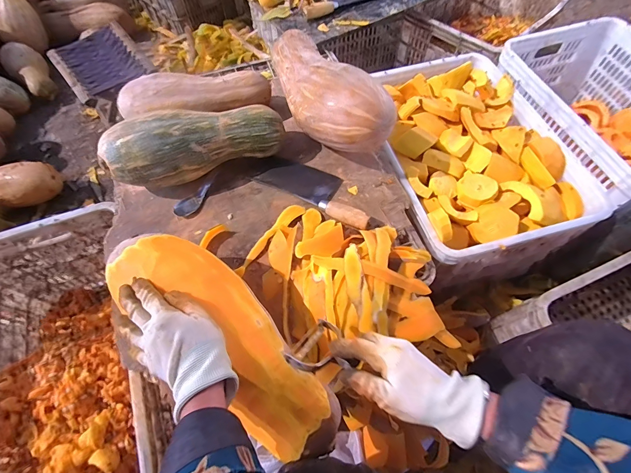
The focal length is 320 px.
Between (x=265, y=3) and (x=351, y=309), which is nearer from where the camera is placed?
(x=351, y=309)

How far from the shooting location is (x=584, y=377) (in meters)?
0.37

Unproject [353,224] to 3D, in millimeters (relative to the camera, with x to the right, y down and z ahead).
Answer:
(66, -21, 562)

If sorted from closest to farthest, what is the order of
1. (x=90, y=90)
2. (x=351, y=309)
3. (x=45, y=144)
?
(x=351, y=309) < (x=90, y=90) < (x=45, y=144)

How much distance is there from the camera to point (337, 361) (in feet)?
1.22

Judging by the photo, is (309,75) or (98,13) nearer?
(309,75)

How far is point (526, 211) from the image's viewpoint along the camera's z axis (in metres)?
0.64

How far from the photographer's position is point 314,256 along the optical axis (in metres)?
0.51

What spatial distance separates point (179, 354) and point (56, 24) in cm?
161.2

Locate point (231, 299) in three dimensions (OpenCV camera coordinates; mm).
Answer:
(-107, 81, 414)

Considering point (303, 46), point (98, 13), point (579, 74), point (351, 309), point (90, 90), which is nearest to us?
point (351, 309)

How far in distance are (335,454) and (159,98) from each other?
2.329 ft

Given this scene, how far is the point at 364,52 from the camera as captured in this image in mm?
1119

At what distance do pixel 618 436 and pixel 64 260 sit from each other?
93.6 centimetres

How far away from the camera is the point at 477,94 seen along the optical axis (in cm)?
78.2

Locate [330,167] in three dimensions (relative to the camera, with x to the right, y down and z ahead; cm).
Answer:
(3.0, -13.9, 64.9)

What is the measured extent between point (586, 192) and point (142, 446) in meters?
0.89

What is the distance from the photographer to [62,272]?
747 millimetres

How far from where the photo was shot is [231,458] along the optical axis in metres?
0.28

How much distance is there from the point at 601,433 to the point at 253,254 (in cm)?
47.4

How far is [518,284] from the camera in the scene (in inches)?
31.75

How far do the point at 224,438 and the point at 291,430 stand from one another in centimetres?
11.2

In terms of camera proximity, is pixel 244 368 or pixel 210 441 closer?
pixel 210 441
